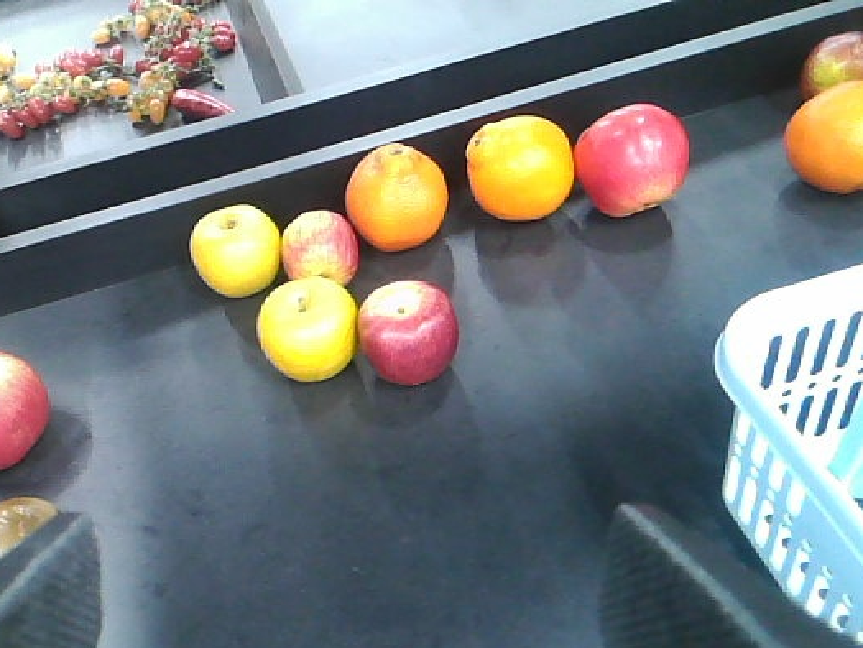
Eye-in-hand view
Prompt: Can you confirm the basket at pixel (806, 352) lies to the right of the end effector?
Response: Yep

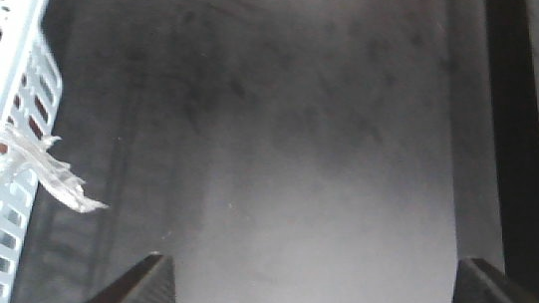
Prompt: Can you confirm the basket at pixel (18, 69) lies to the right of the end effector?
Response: Nope

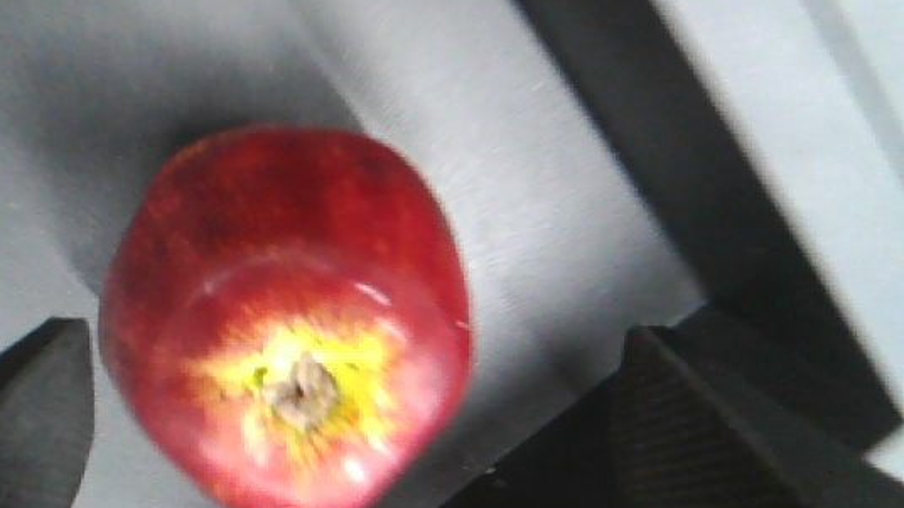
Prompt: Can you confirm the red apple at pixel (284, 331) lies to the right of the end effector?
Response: Nope

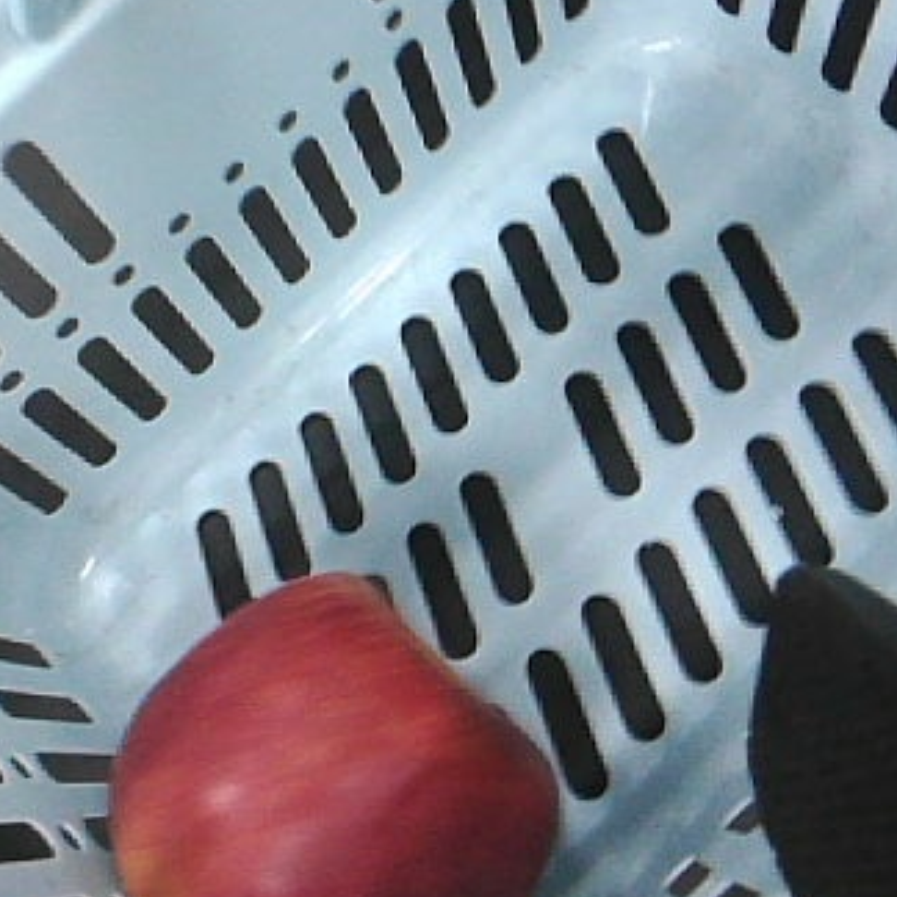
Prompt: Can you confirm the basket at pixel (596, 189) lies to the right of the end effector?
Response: Yep

